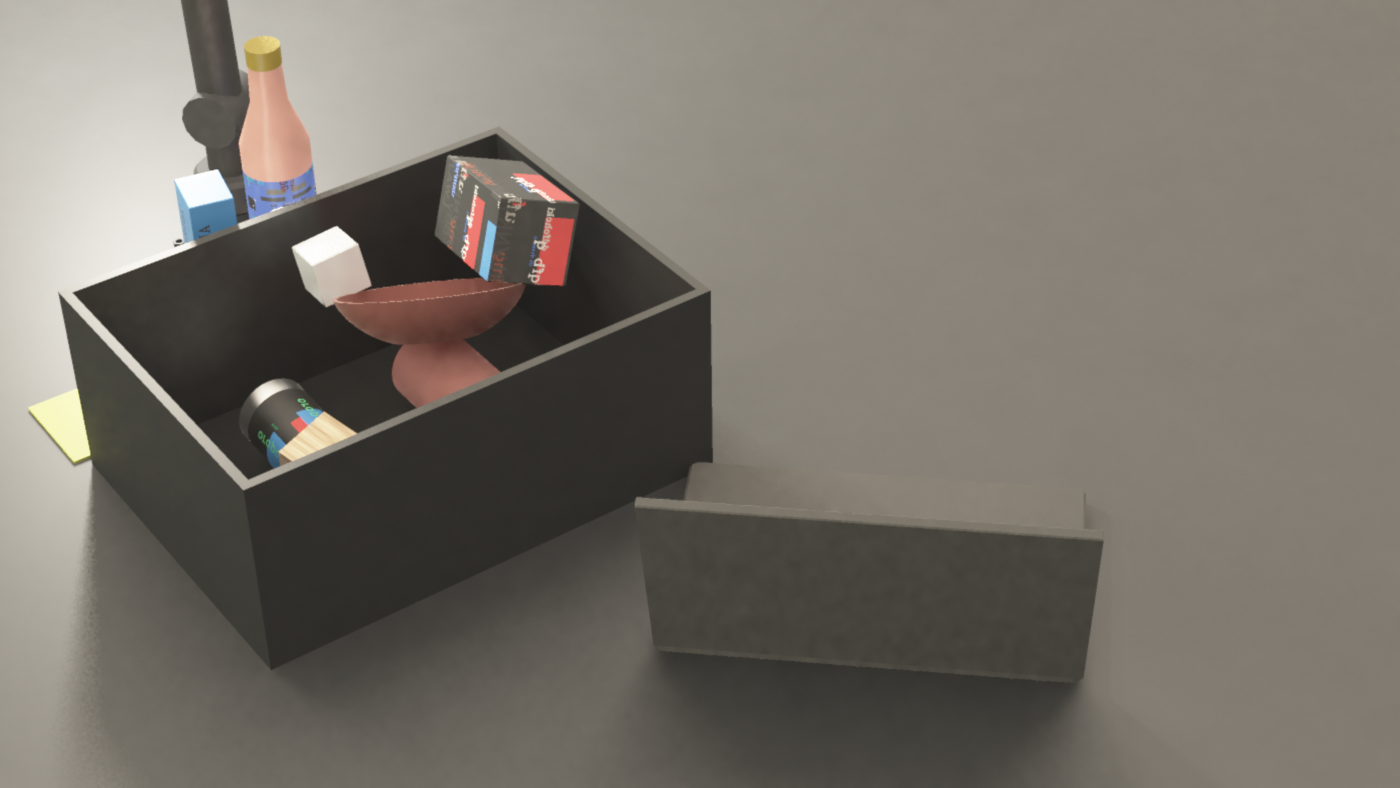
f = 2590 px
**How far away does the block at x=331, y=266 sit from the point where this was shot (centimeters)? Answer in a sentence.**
Its depth is about 204 cm.

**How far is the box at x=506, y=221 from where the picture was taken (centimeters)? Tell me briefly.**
199 cm from the camera.

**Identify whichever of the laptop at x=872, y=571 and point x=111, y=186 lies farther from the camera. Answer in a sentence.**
Point x=111, y=186 lies farther out.

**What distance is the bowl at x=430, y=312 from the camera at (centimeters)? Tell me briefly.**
Around 196 cm.

